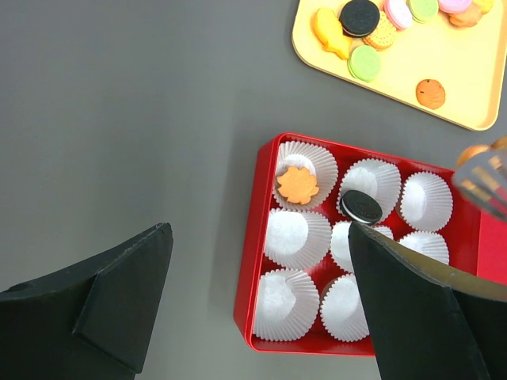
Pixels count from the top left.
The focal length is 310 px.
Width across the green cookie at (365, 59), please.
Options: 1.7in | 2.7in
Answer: 1.7in
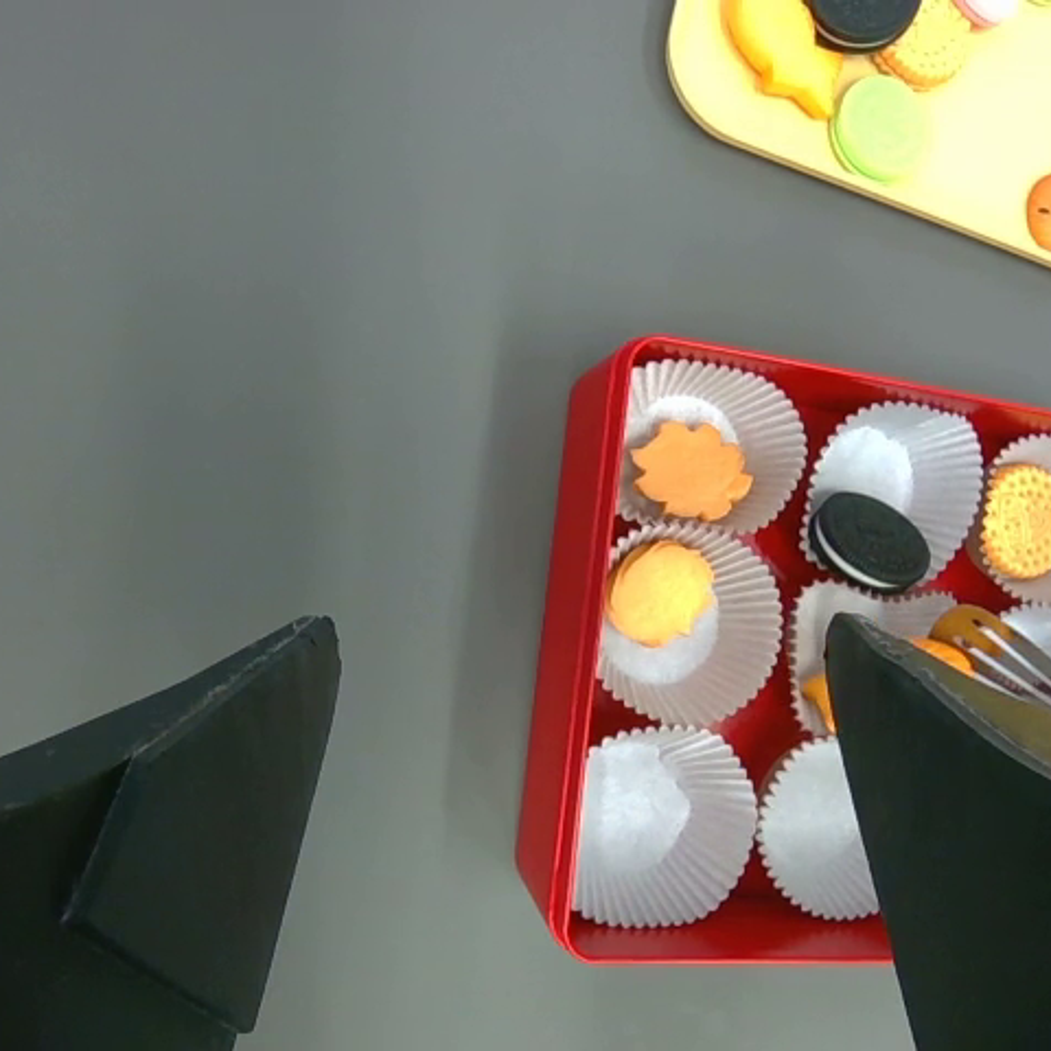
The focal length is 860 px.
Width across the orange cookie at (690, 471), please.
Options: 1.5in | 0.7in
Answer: 1.5in
